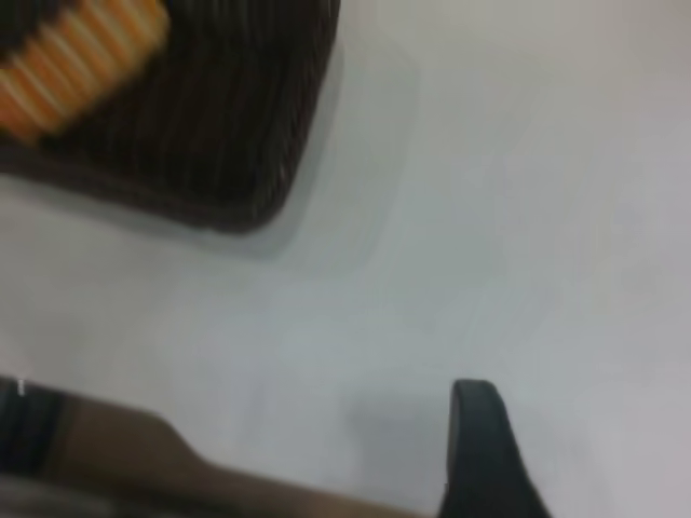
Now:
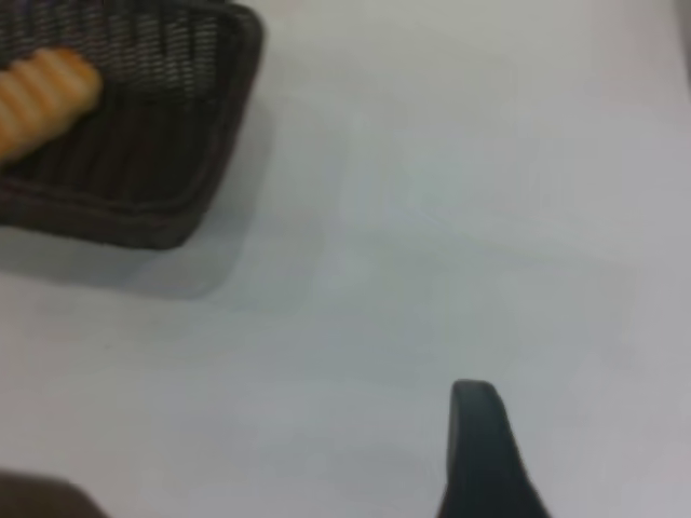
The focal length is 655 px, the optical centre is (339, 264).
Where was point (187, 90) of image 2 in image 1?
[256, 28]
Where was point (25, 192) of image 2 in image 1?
[112, 186]
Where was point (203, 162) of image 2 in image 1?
[274, 161]
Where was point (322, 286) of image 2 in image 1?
[375, 253]
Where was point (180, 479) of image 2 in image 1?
[245, 420]
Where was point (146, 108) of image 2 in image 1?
[214, 43]
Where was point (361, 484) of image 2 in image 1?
[392, 438]
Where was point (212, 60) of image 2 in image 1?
[283, 6]
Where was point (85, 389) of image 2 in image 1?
[166, 335]
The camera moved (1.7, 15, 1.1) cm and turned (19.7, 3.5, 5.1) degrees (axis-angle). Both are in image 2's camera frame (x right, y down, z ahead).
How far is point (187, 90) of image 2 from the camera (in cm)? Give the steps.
Match in image 1: (256, 28)
Lens distortion: small
With the camera's turn undone = (256, 28) rotated by (-19.7, -3.5, -5.1) degrees = (211, 271)
Disparity in y = 271 - 90 = 181 px
Pixels from centre = 271 - 264 = 7 px
Depth = (focal length × move down - pixels from centre × move ahead) / disparity = (655 × 15 - 7 × 1.1) / 181 = (9825 - 7.7) / 181 = 9817.3 / 181 = 54.2 cm
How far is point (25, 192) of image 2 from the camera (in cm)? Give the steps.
Match in image 1: (112, 186)
Lens distortion: small
With the camera's turn undone = (112, 186) rotated by (-19.7, -3.5, -5.1) degrees = (64, 439)
Disparity in y = 439 - 192 = 247 px
Pixels from centre = 439 - 264 = 175 px
Depth = (focal length × move down - pixels from centre × move ahead) / disparity = (655 × 15 - 175 × 1.1) / 247 = (9825 - 192.5) / 247 = 9632.5 / 247 = 39.0 cm
